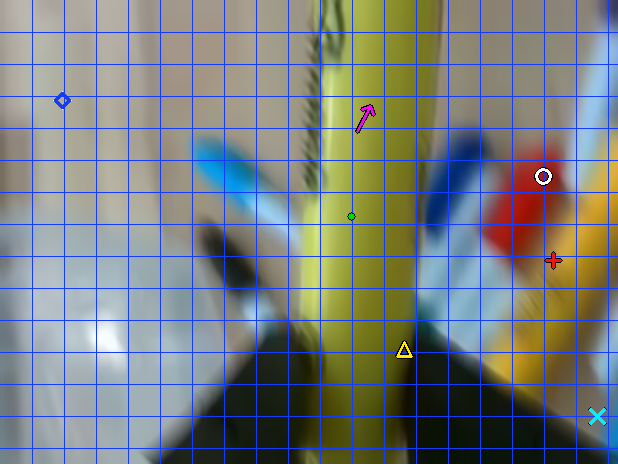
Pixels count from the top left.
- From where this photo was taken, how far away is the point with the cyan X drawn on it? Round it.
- The depth is 21 centimetres.
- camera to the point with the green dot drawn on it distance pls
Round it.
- Depth: 9 centimetres.
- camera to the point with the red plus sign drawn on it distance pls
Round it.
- Roughly 21 centimetres from the viewpoint.
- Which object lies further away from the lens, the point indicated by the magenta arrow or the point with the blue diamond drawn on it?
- The point with the blue diamond drawn on it is further away.
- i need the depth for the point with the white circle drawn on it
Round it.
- Looks like 22 centimetres.
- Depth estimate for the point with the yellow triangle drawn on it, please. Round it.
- Depth: 10 centimetres.
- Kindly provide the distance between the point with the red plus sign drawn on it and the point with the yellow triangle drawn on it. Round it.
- 13 centimetres
